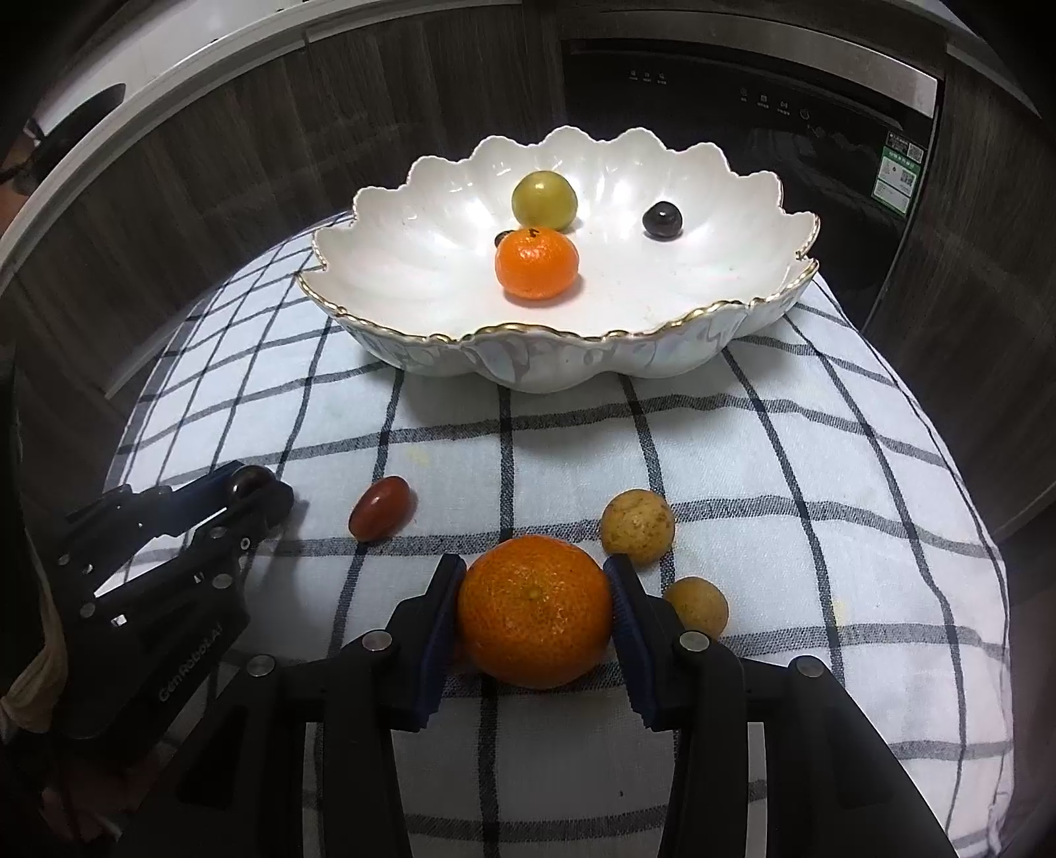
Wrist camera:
Operator: From the camera's point of view, which is nearer: the green-yellow plum at 545,199 or the red grape at 381,507?
Robot: The red grape
Operator: Give me the width of the red grape at 381,507, please.
Robot: About 19 mm
Operator: Tell me how far into the scene the dark berry at 662,220 sits, measured from the camera.
Robot: About 237 mm
Operator: For the loose mandarin at 533,611 and the scalloped white bowl at 660,361, whose distance to the camera is larger?
Robot: The scalloped white bowl
